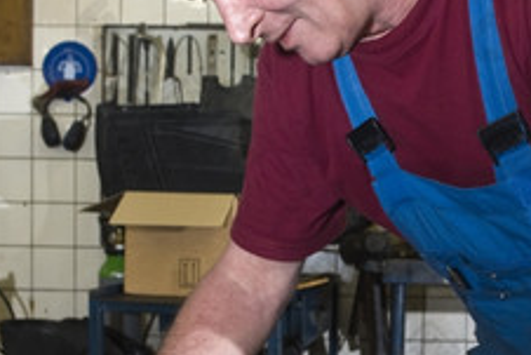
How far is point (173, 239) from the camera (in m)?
2.688
